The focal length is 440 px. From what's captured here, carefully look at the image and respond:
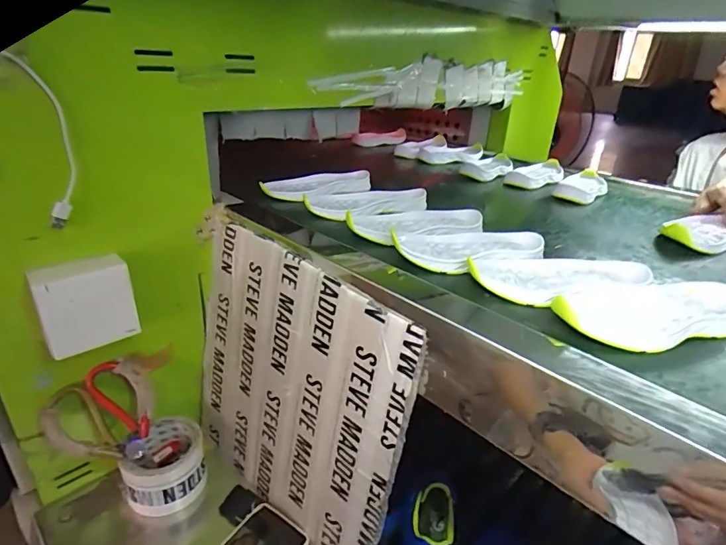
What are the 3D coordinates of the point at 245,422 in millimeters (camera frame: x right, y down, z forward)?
(-156, 199, 582)

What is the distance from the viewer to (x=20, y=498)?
574 mm

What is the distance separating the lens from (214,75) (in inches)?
19.72

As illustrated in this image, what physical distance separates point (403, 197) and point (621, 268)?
28.8 cm

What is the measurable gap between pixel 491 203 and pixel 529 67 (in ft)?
1.280

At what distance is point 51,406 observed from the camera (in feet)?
1.650

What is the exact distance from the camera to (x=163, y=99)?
1.657 ft

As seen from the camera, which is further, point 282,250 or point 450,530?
point 450,530

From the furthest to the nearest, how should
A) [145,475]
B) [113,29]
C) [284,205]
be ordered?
[284,205] → [145,475] → [113,29]

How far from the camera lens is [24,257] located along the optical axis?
0.442m

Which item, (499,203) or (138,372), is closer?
(138,372)

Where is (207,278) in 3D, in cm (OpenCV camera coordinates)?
(-20.8, 0.8, 58.9)

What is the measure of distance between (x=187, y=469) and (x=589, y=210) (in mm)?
720

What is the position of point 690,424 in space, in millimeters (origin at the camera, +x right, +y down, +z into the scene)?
(191, 89, 256)

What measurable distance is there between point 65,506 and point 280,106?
59.2 centimetres

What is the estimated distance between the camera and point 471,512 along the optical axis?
61.8cm

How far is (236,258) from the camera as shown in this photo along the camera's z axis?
1.807 ft

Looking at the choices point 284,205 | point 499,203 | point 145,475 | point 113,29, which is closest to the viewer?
point 113,29

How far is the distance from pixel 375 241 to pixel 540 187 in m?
0.434

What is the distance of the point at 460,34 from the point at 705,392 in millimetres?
1012

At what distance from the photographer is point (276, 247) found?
0.493 meters

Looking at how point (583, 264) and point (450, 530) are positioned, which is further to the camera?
point (450, 530)

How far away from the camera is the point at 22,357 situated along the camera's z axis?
465 mm
